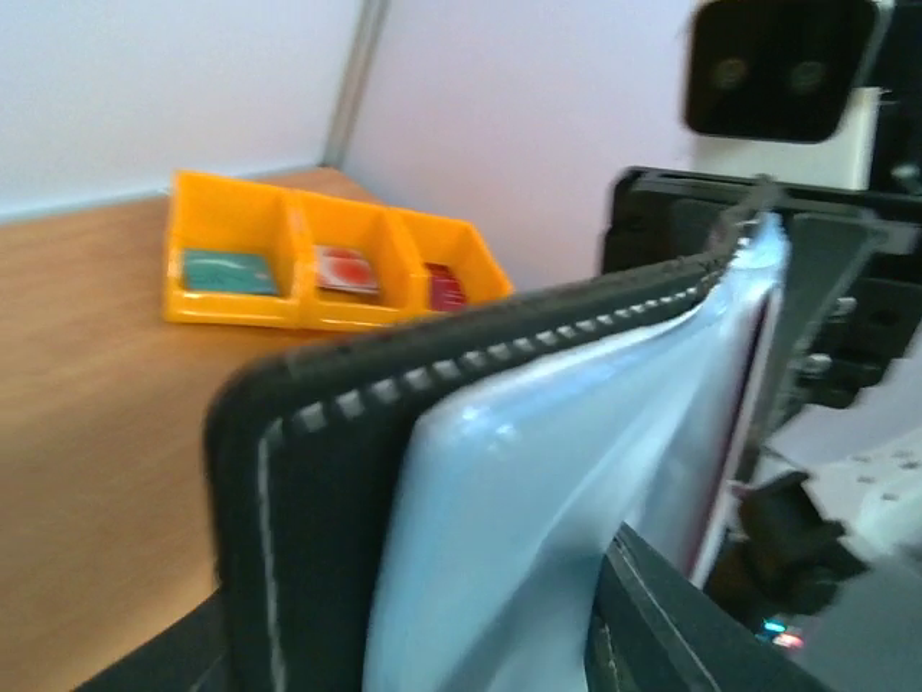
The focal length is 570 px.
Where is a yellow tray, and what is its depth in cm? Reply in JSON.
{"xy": [225, 215], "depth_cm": 61.1}
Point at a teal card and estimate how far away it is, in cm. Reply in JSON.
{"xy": [209, 270], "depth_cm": 57.9}
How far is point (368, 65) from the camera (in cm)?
84.4
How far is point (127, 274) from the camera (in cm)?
55.4
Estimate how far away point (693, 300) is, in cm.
8.0
